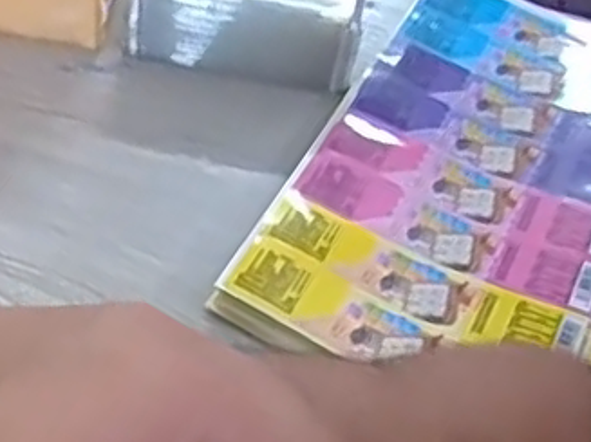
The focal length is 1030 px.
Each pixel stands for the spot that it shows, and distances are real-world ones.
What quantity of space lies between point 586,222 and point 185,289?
8.87 inches

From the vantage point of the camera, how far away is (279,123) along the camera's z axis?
60.8 cm

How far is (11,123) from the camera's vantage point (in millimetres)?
588

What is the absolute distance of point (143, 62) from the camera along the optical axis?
0.635m

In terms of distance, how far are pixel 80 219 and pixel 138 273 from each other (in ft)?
0.168

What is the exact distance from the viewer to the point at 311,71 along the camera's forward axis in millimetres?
623

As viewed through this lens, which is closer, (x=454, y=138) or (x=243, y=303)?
(x=243, y=303)

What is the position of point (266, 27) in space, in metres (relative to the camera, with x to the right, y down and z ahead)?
(-0.017, -0.113, 0.601)

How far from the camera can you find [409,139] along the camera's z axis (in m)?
0.606

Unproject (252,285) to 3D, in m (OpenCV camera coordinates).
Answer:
(-0.022, 0.032, 0.508)

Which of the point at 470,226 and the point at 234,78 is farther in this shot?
the point at 234,78

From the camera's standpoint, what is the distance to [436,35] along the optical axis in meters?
0.673

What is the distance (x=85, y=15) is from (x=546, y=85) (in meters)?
0.289

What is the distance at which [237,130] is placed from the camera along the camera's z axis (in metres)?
0.599

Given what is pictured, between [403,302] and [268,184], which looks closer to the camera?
[403,302]

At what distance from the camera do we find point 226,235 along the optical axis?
1.787ft

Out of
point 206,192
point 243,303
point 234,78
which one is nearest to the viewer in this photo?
point 243,303

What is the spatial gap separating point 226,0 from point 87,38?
0.100 meters

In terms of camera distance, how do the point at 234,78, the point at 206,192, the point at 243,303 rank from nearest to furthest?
the point at 243,303 → the point at 206,192 → the point at 234,78

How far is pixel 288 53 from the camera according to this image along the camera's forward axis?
61.4 centimetres

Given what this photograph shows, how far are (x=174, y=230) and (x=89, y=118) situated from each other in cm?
10.2

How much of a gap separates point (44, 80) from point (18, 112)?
3.4cm

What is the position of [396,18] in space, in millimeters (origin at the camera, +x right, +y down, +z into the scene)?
(70, -140, 717)
